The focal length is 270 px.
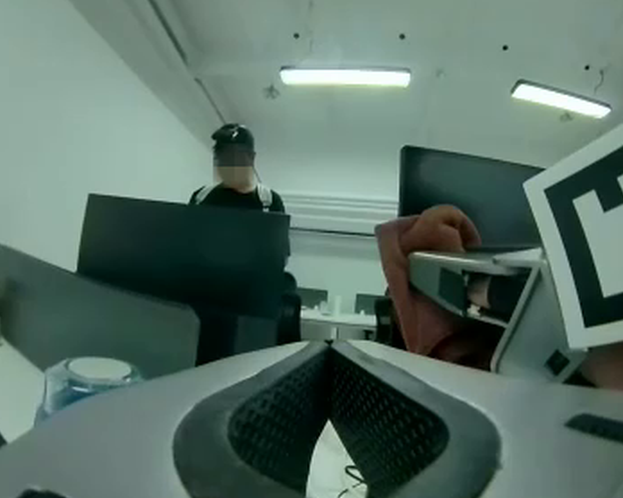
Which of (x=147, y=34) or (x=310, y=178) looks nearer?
(x=147, y=34)

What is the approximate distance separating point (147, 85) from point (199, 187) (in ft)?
4.34

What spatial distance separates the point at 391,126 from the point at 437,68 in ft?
3.49

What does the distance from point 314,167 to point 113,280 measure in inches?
119.32

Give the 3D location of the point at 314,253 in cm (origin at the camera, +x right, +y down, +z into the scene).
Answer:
(3.6, 6.5, 373.7)

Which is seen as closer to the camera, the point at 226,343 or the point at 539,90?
the point at 226,343

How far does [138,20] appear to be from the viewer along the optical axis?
1.73 m

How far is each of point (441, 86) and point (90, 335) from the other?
332.9cm

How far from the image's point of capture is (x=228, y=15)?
2.02 metres

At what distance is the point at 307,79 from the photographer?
212.3 cm

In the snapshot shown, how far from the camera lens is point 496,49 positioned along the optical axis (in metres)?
1.88

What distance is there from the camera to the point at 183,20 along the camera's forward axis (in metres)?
2.09

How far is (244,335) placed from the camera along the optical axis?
1.872ft

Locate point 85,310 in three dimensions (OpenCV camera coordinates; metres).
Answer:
(-0.443, 0.135, 0.451)

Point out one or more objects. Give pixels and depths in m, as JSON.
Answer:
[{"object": "cloth", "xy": [412, 303], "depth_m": 0.183}]

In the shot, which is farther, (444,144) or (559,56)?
(444,144)

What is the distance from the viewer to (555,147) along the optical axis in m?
2.68

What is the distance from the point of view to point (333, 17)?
1949 mm
